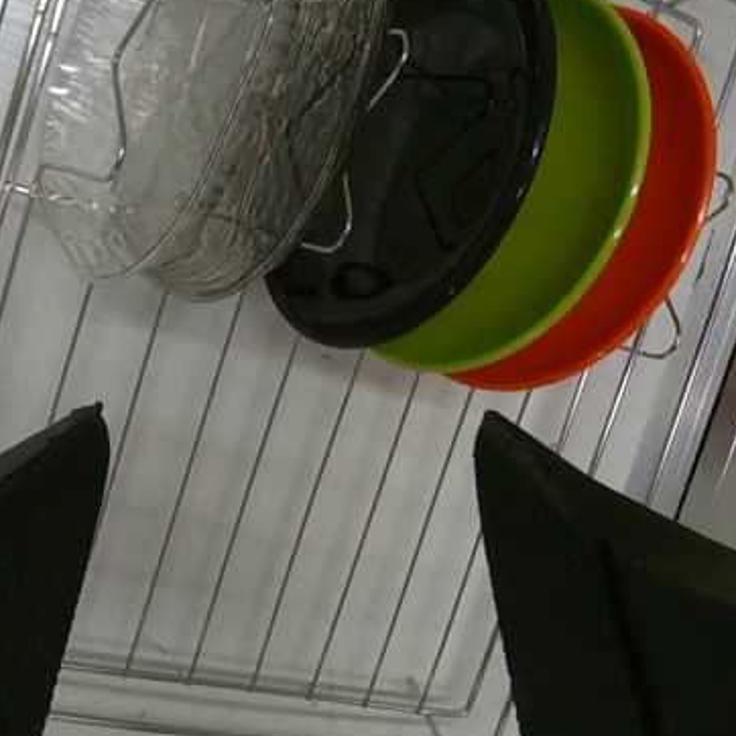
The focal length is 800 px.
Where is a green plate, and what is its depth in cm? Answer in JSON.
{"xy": [562, 236], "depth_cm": 25.8}
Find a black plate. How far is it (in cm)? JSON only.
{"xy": [446, 153], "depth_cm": 29.4}
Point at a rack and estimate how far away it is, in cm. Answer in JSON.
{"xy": [287, 602], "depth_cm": 39.7}
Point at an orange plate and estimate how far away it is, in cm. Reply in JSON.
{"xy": [661, 234], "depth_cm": 25.3}
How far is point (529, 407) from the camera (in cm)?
41.6
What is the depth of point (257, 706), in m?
0.403
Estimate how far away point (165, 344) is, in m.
0.356
